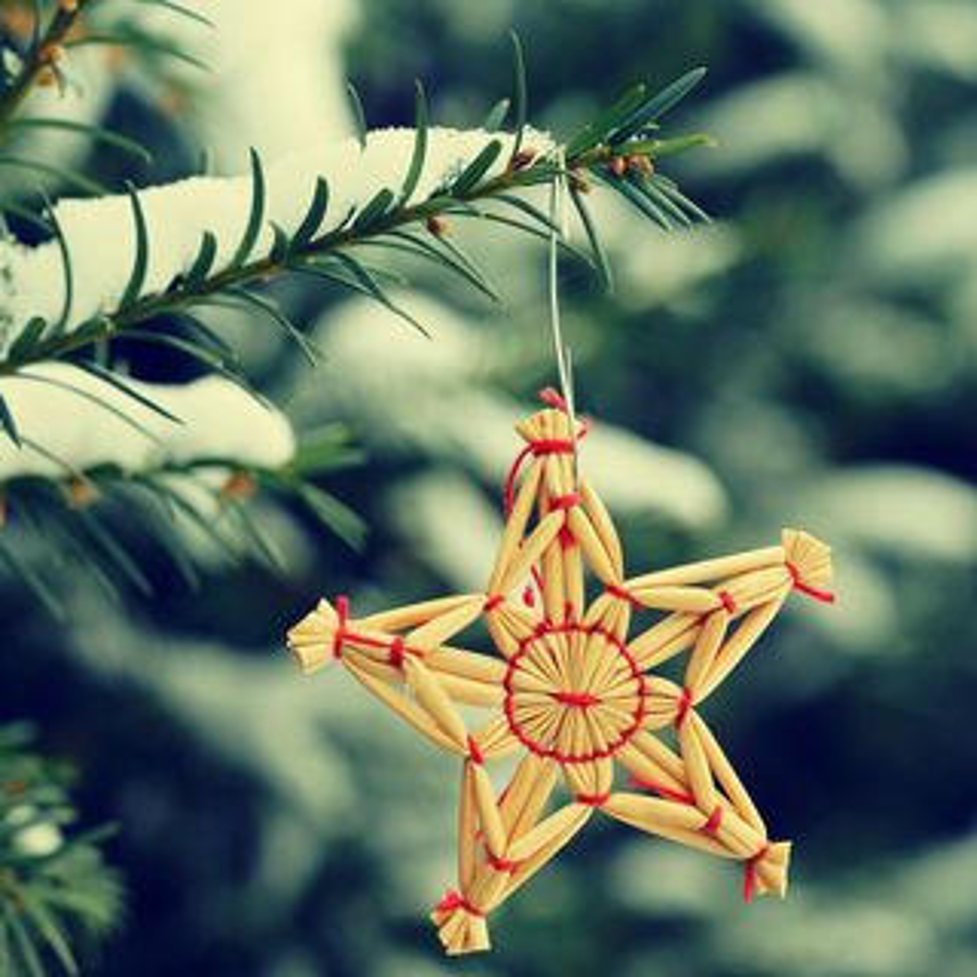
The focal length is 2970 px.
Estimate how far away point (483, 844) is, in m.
0.461
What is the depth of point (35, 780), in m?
0.505
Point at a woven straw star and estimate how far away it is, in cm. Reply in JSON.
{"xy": [575, 685], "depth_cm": 45.6}
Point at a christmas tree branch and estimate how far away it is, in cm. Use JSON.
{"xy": [315, 251], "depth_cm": 43.0}
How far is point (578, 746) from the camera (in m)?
0.461
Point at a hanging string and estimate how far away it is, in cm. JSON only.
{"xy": [554, 306], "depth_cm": 46.1}
